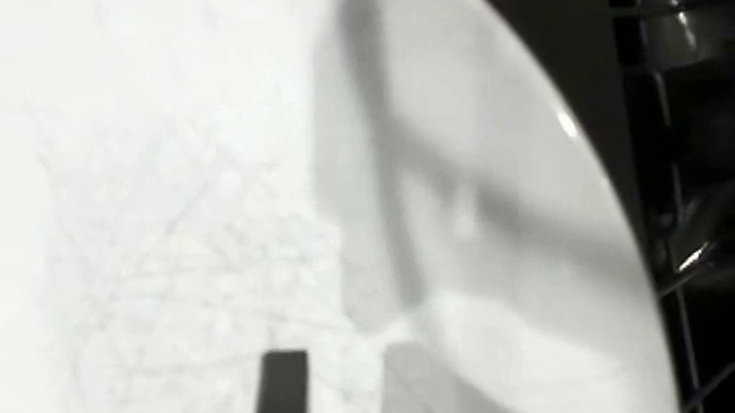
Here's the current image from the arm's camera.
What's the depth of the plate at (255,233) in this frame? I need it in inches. ~7.6 inches
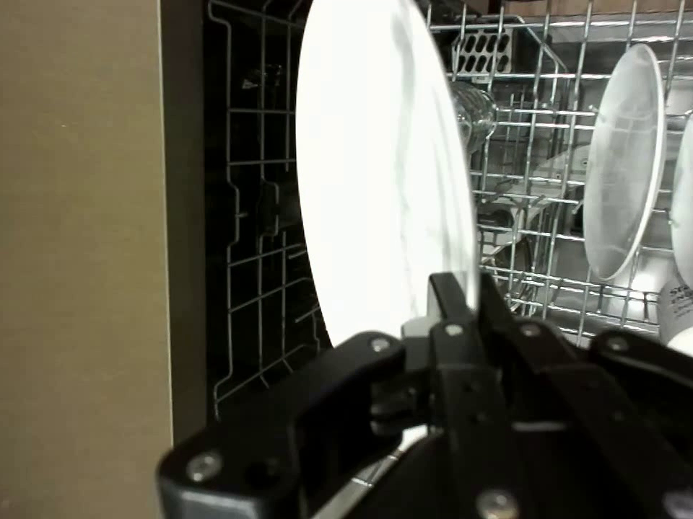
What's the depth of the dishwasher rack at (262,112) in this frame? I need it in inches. ~24.2 inches
